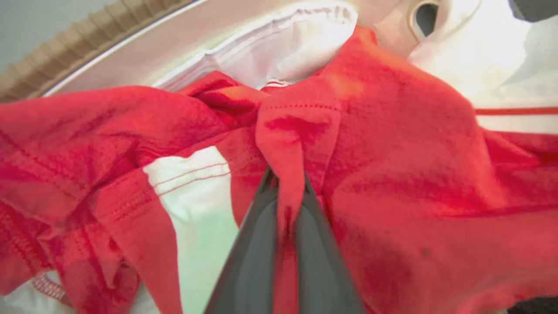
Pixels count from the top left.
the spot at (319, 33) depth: 16 centimetres
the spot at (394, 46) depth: 16 centimetres
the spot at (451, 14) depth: 12 centimetres
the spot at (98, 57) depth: 9 centimetres
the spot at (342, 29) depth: 16 centimetres
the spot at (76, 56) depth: 8 centimetres
